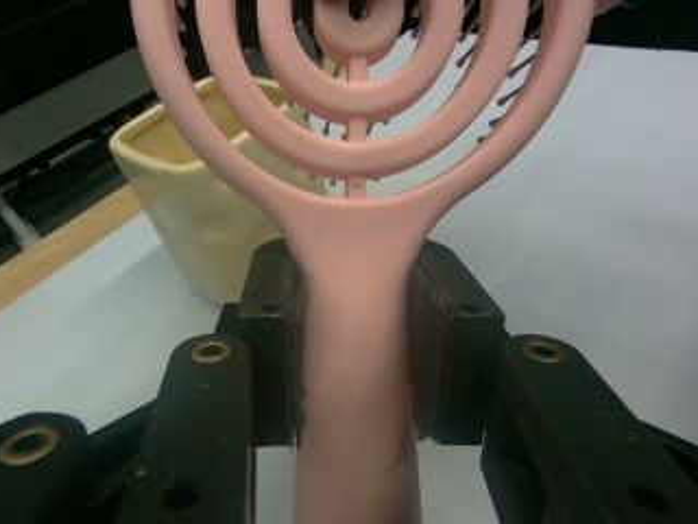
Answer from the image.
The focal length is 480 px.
Estimate the distance from the camera to the surface at (x=568, y=177). Measure in inches. Digits only. -> 12.7
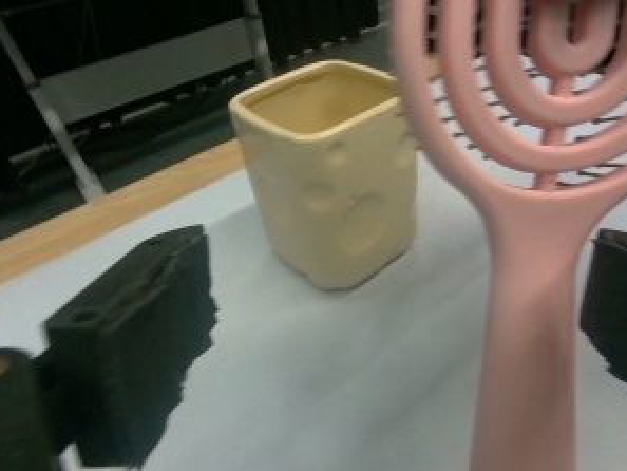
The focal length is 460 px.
Estimate the distance from the camera to the surface at (x=172, y=58). Measure in inches. Digits only. -> 64.6
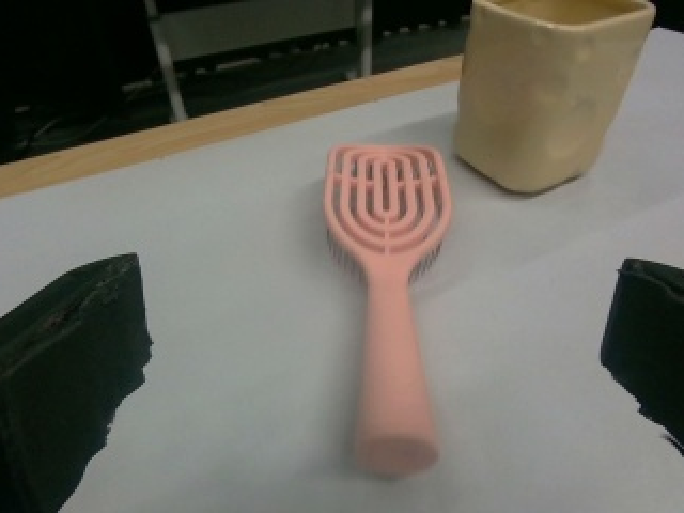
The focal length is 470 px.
Estimate the distance from the camera to the surface at (x=351, y=336). Measure in inches. Digits only. -> 9.3
